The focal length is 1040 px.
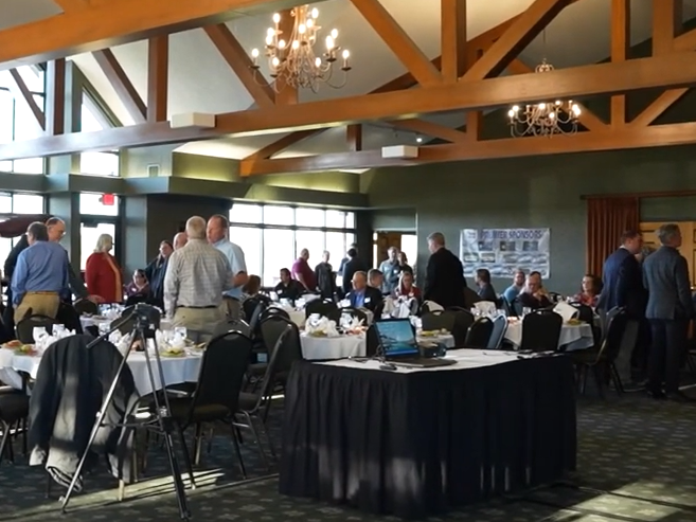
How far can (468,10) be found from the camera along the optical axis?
45.8 ft

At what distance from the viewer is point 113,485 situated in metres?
5.63

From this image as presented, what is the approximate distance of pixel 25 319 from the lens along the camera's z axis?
738 cm

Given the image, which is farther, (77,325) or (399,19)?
(399,19)

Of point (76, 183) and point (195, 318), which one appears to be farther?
point (76, 183)

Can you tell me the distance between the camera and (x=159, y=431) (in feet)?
17.2

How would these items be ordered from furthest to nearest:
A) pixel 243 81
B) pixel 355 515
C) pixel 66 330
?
pixel 243 81 > pixel 66 330 > pixel 355 515

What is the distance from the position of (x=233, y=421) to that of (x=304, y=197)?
13221 mm

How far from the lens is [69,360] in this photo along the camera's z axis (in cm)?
525

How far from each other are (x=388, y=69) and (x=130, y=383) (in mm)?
10429

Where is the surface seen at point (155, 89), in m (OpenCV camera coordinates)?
(-2.28, -2.03, 12.18)

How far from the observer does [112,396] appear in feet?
16.8

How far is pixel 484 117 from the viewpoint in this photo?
18.2m

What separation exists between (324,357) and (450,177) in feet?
39.6

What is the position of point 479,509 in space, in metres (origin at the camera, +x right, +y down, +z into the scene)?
(0.66, 1.25, 5.37)

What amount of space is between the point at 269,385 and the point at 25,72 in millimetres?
11096

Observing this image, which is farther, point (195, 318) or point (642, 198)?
point (642, 198)

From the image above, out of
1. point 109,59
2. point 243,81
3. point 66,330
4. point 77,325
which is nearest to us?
point 66,330

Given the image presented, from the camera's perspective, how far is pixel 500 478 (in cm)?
552

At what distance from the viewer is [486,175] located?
1886 centimetres

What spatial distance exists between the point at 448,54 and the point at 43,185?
8.25m

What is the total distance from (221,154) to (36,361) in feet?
39.1

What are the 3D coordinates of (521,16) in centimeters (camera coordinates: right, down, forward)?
(157, -223, 961)
